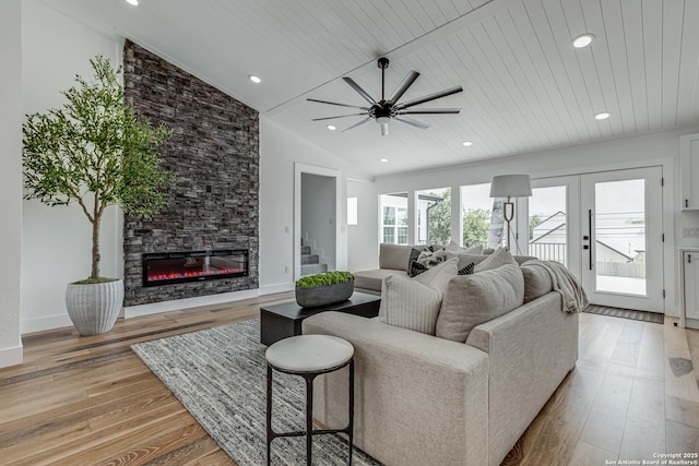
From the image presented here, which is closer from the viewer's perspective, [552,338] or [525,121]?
[552,338]

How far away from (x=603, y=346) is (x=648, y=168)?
9.11 feet

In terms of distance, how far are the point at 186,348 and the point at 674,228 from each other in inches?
230

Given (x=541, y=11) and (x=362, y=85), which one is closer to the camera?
(x=541, y=11)

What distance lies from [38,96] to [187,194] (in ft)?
5.81

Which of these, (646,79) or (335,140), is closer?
(646,79)

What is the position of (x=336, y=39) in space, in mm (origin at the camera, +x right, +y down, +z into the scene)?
(-131, -2018, 3342)

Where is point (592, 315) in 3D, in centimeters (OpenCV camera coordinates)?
(313, 107, 413)

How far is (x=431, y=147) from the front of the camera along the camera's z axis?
18.1ft

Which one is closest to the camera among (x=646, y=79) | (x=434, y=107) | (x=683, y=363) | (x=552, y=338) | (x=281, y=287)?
(x=552, y=338)

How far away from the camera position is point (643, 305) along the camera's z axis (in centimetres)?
431

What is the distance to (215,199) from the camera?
475 centimetres

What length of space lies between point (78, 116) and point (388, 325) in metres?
4.01

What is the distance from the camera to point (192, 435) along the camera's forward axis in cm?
170

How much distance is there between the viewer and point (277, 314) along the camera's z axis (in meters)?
2.68

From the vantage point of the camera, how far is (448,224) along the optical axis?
21.4 feet

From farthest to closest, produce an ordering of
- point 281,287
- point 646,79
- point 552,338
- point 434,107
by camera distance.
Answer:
1. point 281,287
2. point 434,107
3. point 646,79
4. point 552,338

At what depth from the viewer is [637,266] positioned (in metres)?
4.37

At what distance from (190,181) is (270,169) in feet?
4.51

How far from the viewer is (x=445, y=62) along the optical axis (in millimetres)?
3430

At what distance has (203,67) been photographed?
434 cm

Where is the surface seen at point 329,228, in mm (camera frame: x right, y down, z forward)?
(-443, -96, 7016)

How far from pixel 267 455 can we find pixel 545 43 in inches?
150
